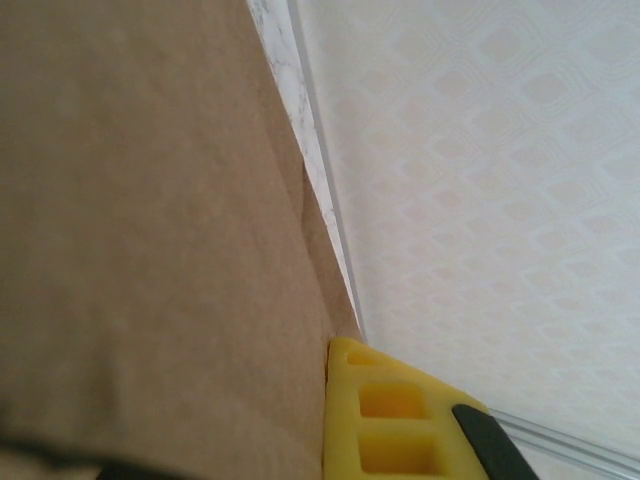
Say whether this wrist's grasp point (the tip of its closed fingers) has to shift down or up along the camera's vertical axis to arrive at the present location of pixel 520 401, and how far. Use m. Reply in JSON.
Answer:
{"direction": "down", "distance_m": 0.244}

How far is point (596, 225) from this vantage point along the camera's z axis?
1.174 feet

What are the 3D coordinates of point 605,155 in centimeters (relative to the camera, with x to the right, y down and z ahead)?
(23.1, -6.7, 31.2)

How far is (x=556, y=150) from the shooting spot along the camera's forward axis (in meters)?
0.327

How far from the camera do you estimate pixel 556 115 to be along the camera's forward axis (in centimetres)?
30.8

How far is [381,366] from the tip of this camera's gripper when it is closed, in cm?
2.2

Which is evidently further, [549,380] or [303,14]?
[549,380]

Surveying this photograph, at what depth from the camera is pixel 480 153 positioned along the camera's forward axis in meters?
0.363

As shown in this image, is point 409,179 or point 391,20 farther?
point 409,179

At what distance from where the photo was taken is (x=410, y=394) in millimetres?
69

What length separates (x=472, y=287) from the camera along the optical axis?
500 mm

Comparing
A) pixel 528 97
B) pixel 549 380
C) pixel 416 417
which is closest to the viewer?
pixel 416 417

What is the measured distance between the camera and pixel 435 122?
0.362 meters

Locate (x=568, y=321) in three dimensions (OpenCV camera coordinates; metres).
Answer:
(0.299, 0.099, 0.463)

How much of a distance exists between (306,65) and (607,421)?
25.50 inches

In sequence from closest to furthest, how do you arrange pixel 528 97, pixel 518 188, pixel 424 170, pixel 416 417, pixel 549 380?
pixel 416 417 → pixel 528 97 → pixel 518 188 → pixel 424 170 → pixel 549 380

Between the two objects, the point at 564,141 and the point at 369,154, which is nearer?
the point at 564,141

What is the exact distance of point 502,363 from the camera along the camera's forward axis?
592mm

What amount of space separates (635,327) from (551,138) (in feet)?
0.834

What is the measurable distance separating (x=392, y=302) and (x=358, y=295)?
2.36 inches

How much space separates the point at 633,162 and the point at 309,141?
0.883ft

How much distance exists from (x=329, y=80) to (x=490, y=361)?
0.483 meters

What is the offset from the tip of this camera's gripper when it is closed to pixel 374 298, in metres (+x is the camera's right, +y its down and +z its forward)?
(0.089, 0.067, 0.535)

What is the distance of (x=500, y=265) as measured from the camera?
0.451m

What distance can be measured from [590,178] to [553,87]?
90 millimetres

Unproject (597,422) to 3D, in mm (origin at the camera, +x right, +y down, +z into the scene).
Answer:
(421, 278, 585)

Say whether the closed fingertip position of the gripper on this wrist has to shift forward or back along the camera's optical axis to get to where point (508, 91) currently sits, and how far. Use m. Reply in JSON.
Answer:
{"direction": "forward", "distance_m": 0.218}
